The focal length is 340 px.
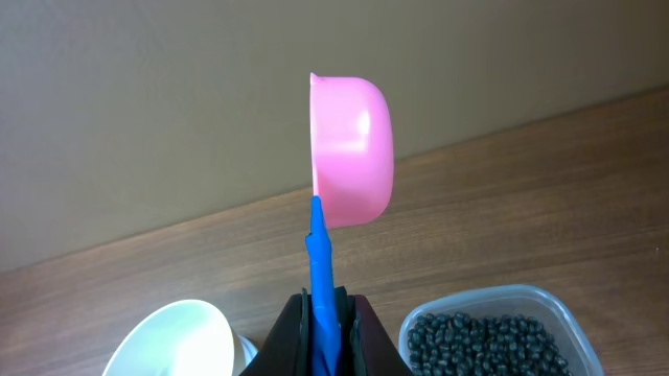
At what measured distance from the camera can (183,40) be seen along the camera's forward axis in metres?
0.432

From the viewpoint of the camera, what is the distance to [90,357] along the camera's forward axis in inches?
20.73

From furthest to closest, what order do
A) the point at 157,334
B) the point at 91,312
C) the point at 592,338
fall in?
1. the point at 91,312
2. the point at 157,334
3. the point at 592,338

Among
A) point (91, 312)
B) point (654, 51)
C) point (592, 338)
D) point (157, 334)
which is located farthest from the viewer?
point (91, 312)

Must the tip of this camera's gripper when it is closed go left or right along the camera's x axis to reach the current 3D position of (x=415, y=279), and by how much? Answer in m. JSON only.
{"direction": "right", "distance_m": 0.112}

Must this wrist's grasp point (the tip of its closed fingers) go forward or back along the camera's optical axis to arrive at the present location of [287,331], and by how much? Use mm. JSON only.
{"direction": "back", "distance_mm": 24}

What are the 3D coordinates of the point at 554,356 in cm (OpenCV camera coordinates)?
(21.4, 16.2, 32.1)

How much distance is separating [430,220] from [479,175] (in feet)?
0.363

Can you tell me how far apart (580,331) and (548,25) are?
38.7cm

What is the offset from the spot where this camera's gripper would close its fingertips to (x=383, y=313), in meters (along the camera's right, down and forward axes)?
(0.067, 0.126, 0.336)

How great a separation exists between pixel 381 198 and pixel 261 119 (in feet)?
1.393

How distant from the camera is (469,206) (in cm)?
49.5

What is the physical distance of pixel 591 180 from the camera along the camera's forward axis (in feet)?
1.513

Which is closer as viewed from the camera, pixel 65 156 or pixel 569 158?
pixel 569 158

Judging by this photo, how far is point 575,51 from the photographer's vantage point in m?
0.482

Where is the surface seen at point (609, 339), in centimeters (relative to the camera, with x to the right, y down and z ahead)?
(28.4, 15.5, 34.1)

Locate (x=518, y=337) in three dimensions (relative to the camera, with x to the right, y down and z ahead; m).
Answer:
(0.190, 0.152, 0.339)

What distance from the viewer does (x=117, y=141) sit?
0.535m

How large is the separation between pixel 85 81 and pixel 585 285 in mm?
683

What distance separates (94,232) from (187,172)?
0.276 m

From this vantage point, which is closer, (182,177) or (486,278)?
(486,278)

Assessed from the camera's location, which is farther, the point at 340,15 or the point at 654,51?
the point at 654,51

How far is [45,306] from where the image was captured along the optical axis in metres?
0.637

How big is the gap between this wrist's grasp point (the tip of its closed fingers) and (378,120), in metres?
0.074

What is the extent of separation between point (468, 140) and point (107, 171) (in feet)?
2.045

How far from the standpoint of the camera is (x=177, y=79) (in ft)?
1.541

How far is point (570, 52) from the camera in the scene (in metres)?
0.483
